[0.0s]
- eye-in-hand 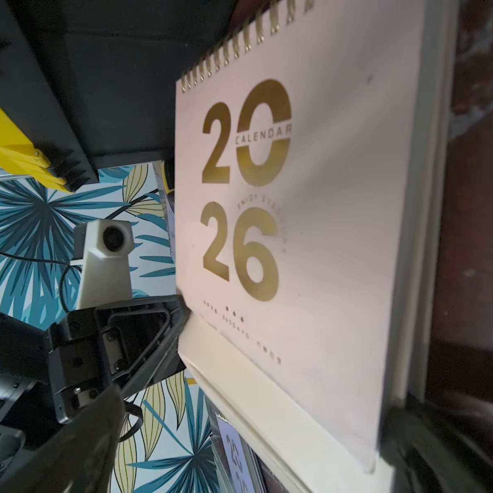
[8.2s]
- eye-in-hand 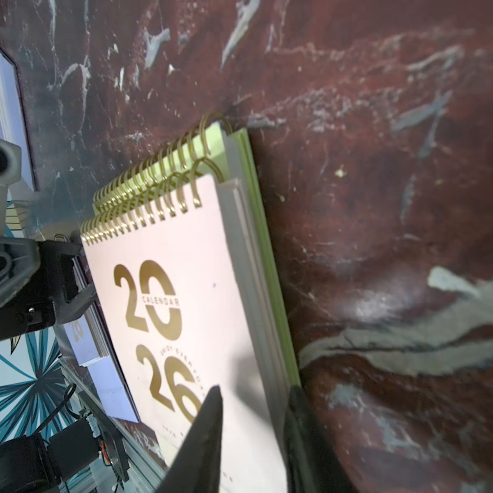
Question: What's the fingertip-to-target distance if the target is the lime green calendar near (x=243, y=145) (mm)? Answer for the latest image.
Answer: About 84 mm straight-line.

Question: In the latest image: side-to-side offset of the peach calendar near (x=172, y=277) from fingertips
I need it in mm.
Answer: That's 34 mm to the left.

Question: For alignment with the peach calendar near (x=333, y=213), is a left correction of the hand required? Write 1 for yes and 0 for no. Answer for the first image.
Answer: 0

